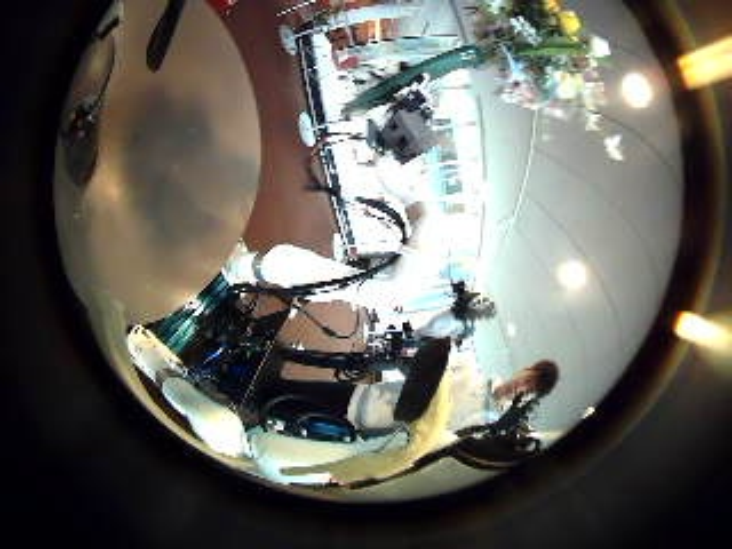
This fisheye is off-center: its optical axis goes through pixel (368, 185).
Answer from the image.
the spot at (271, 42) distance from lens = 1.8 metres
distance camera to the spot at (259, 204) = 1.5 metres
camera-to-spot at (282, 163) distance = 2.0 metres
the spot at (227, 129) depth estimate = 0.4 metres
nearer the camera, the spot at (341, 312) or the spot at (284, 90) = The spot at (284, 90)
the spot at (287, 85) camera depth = 2.3 metres
